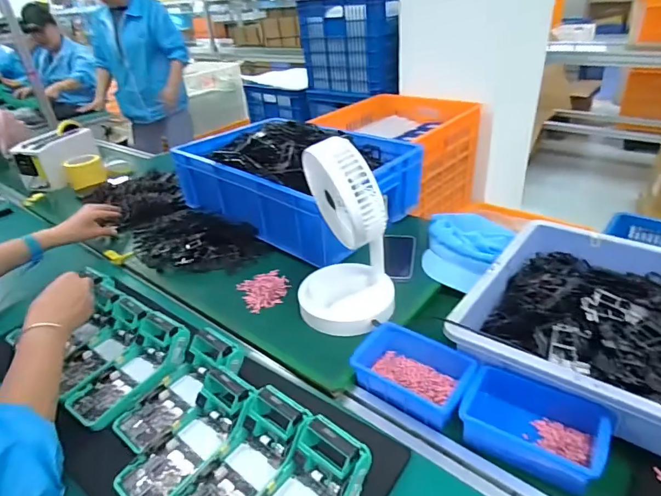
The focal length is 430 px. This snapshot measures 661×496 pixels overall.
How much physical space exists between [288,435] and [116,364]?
0.313 metres

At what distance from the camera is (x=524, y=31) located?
1.914 metres

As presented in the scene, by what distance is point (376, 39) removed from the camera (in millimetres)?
1613

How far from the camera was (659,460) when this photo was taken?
1.542 feet

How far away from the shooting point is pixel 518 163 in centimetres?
215.1

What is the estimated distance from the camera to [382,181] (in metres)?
0.853

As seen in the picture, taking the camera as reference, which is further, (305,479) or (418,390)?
(418,390)

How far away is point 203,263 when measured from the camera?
851 millimetres

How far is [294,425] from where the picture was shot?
0.474 metres

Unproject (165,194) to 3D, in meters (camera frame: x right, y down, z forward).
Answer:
(-0.420, -0.136, 1.092)

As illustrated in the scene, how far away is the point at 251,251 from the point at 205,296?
0.143 m

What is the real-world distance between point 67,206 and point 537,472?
4.082 feet

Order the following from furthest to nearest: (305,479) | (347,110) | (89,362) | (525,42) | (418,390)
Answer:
1. (525,42)
2. (347,110)
3. (89,362)
4. (418,390)
5. (305,479)

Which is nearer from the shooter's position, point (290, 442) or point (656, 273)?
point (290, 442)

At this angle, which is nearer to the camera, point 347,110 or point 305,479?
point 305,479

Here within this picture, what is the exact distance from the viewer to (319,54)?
5.893 feet

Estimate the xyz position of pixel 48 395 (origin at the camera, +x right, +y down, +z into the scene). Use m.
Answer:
(-0.345, 0.181, 0.525)

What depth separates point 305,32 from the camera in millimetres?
1788

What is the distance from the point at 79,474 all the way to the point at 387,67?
1590 mm

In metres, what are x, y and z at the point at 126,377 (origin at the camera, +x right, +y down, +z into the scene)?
(-0.291, 0.185, 0.614)

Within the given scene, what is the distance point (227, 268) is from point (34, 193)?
0.736 metres

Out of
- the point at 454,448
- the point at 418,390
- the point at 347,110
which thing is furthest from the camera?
the point at 347,110

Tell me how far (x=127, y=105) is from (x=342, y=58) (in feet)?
3.581
